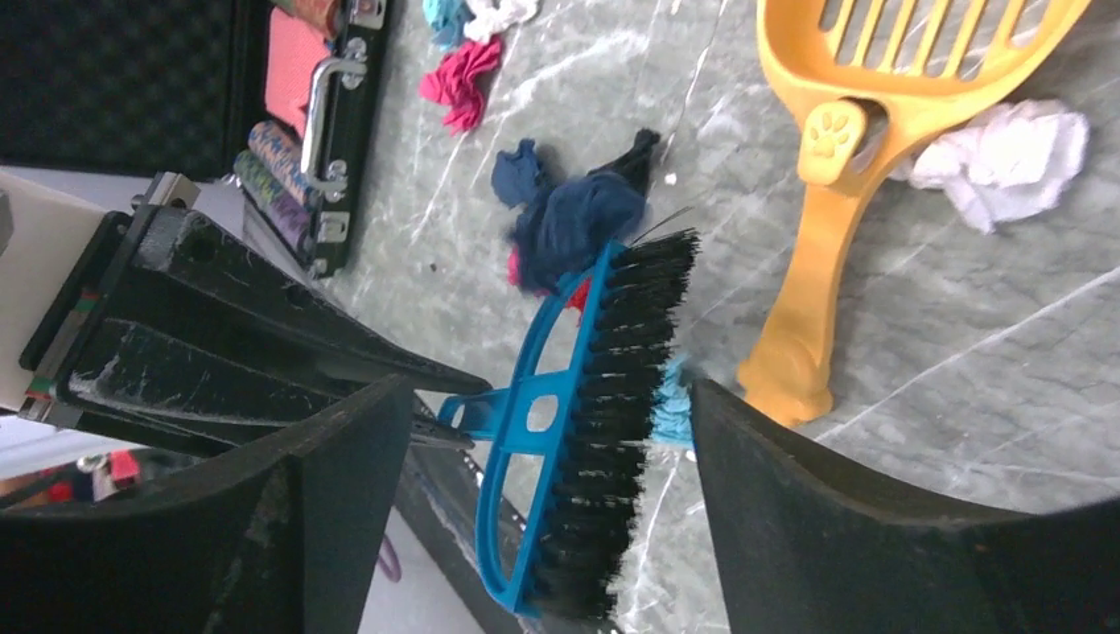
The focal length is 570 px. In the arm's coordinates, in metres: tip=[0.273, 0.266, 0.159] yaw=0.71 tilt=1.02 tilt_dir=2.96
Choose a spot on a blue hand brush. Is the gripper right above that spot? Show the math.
Blue hand brush: pixel (589, 445)
Spot straight below the gripper: (590, 375)
Gap right in the image ≈ 0.008 m
Gap up in the image ≈ -0.016 m
Image right, in the arm's axes = (cos(yaw), sin(yaw)) = (cos(0.71), sin(0.71)) = (0.758, 0.652)
Image up, in the arm's axes = (-sin(yaw), cos(yaw)) = (-0.652, 0.758)
Move = gap right × image right + gap up × image up = 0.008 × (0.758, 0.652) + (-0.016) × (-0.652, 0.758) = (0.016, -0.007) m
Goal = tip + move = (0.273, 0.266) + (0.016, -0.007) = (0.289, 0.259) m
Length of the move = √(0.016² + (-0.007)²) = 0.017 m
Lined up (within 0.02 m)? 0.017 < 0.02, so yes
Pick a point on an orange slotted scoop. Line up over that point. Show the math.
Orange slotted scoop: pixel (931, 99)
Spot straight below the gripper: (590, 375)
Gap right in the image ≈ 0.052 m
Gap up in the image ≈ 0.082 m
Image right, in the arm's axes = (cos(yaw), sin(yaw)) = (cos(0.71), sin(0.71)) = (0.758, 0.652)
Image up, in the arm's axes = (-sin(yaw), cos(yaw)) = (-0.652, 0.758)
Move = gap right × image right + gap up × image up = 0.052 × (0.758, 0.652) + 0.082 × (-0.652, 0.758) = (-0.014, 0.096) m
Goal = tip + move = (0.273, 0.266) + (-0.014, 0.096) = (0.259, 0.362) m
Length of the move = √((-0.014)² + 0.096²) = 0.097 m
Lined up before moving (within 0.02 m)? 0.097 ≥ 0.02, so no
